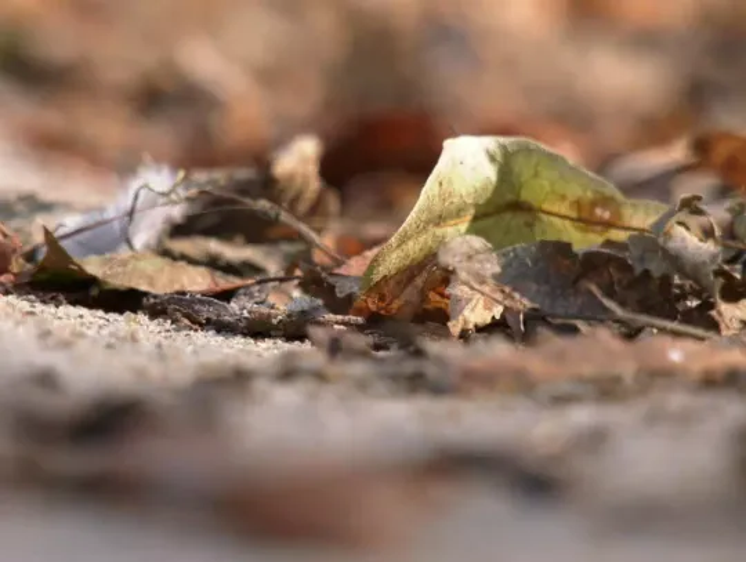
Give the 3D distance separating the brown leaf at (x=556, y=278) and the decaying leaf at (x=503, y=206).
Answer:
roughly 3.1 cm
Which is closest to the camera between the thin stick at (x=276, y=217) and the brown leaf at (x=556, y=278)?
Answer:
the brown leaf
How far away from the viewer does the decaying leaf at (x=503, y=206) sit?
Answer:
roughly 36.8 cm
